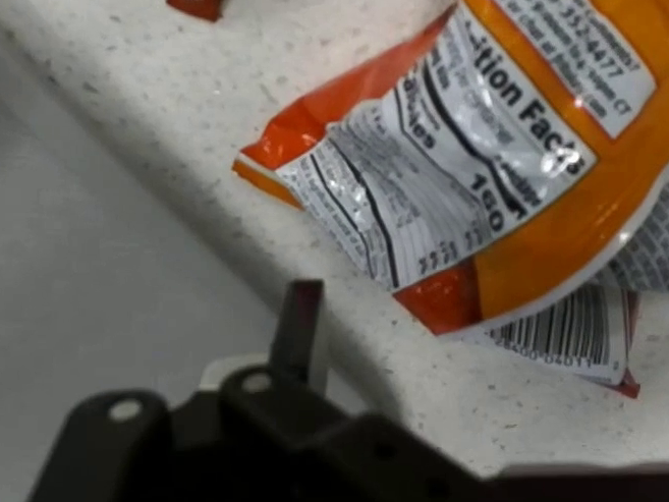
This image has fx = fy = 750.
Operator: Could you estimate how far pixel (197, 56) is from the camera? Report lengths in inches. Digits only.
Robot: 7.4
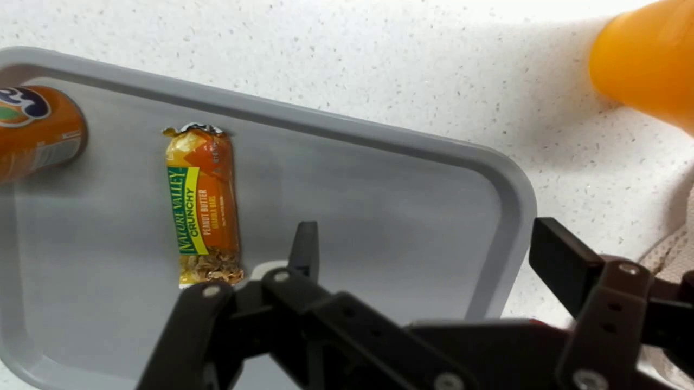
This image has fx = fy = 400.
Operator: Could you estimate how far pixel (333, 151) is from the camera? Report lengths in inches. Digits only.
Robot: 11.3
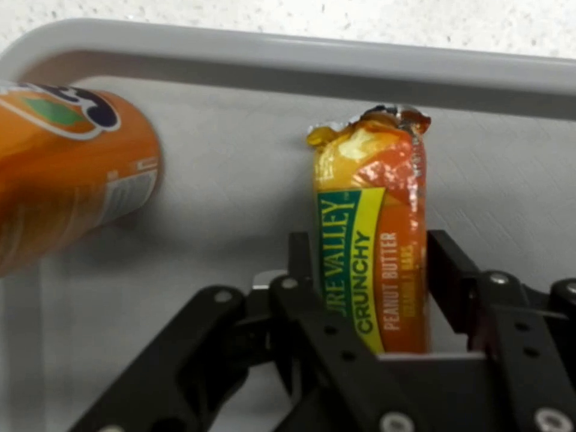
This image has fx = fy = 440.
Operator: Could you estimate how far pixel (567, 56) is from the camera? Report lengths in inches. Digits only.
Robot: 6.6
